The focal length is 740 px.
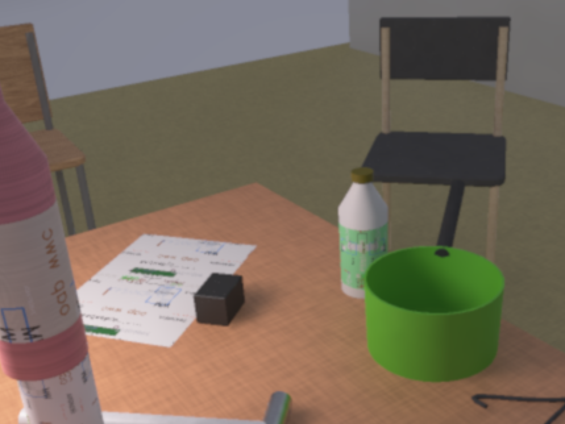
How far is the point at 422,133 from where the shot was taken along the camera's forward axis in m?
2.54

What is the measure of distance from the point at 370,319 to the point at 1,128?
482mm

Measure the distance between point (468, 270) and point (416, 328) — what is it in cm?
16.2

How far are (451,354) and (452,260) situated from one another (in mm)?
163

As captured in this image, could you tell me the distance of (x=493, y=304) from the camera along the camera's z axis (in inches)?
32.91

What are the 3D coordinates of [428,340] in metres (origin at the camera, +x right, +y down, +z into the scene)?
(0.168, 0.147, 0.832)

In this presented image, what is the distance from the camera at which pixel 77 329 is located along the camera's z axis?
0.67 meters

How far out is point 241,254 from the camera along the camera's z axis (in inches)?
46.90

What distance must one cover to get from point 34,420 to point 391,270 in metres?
0.48

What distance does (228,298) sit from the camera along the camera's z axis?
0.99 m

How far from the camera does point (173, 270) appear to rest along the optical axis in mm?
1159

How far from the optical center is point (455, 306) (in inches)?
38.76

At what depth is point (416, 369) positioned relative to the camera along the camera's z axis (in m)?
0.85

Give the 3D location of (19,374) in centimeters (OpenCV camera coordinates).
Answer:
(-22.8, 14.2, 65.4)
